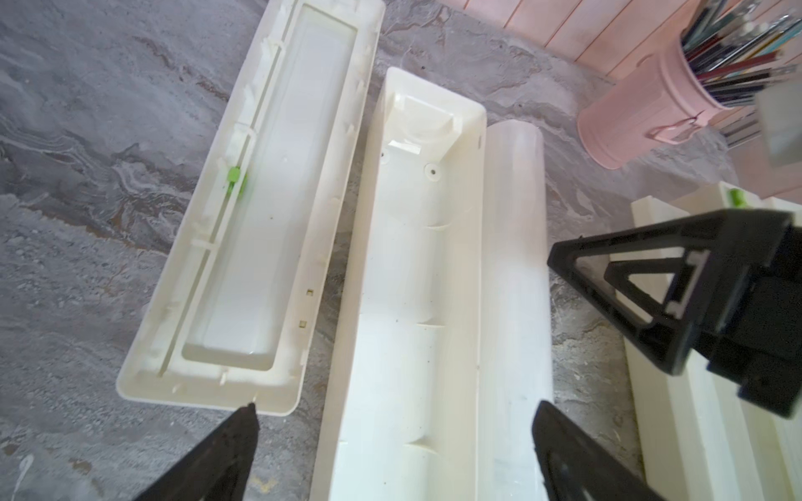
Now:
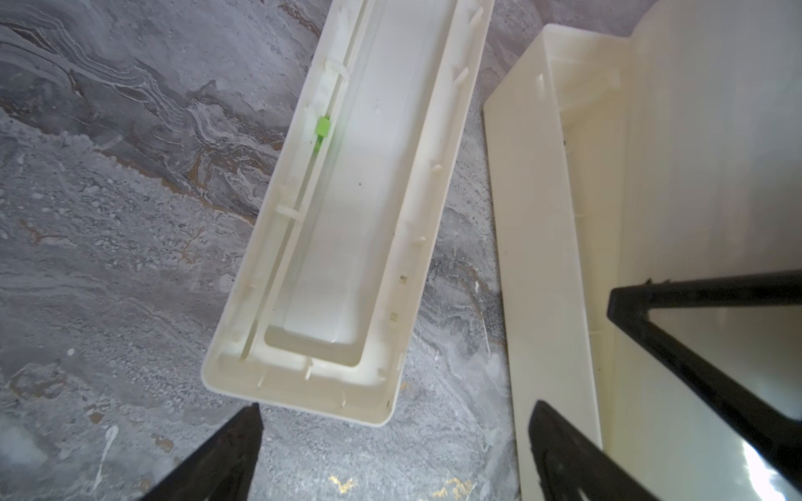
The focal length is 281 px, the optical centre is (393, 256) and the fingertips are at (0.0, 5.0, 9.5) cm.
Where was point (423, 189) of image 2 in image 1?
[323, 218]
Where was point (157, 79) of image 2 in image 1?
[84, 145]
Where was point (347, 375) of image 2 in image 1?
[260, 378]
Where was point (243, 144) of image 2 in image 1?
[164, 193]
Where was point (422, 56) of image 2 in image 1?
[321, 118]
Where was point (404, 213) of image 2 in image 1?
[308, 239]
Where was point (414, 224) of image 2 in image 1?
[317, 246]
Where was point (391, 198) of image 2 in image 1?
[298, 228]
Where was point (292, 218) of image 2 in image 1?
[207, 249]
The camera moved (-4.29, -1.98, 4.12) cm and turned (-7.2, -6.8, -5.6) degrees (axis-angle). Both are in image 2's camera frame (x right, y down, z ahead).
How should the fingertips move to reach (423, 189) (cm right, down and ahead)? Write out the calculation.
Match in image 1: (323, 218)
Lens distortion: small
Corrected for the turn = (323, 218) rotated by (7.2, 6.8, 5.6) degrees = (362, 177)
Shift in x = 362 - 423 = -61 px
Pixels from centre = 362 - 393 = -31 px
Depth = (focal length * move right - pixels from centre * move ahead) / shift = (281 * (-4.29) - (-31) * 4.12) / (-61) = (-1205.49 - (-127.72)) / (-61) = -1077.77 / (-61) = 17.7 cm
Right of the camera: about 1.8 cm
Down from the camera: about -3.9 cm
From the fingertips = (right, down, depth) - fingertips = (1.8, -3.9, 17.7) - (0.0, 5.0, 9.5) = (1.8, -8.9, 8.2) cm
Would closing now pinch that exact spot? no
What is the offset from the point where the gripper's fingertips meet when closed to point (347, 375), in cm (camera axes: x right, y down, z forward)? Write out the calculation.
Match in image 1: (260, 378)
Lens distortion: small
Corrected for the turn = (260, 378) rotated by (7.2, 6.8, 5.6) degrees = (295, 323)
Shift in x = 295 - 347 = -52 px
Pixels from centre = 295 - 393 = -98 px
Depth = (focal length * move right - pixels from centre * move ahead) / shift = (281 * (-4.29) - (-98) * 4.12) / (-52) = (-1205.49 - (-403.76)) / (-52) = -801.73 / (-52) = 15.4 cm
Right of the camera: about -2.5 cm
Down from the camera: about 6.2 cm
From the fingertips = (right, down, depth) - fingertips = (-2.5, 6.2, 15.4) - (0.0, 5.0, 9.5) = (-2.5, 1.2, 5.9) cm
Would closing now pinch that exact spot? no
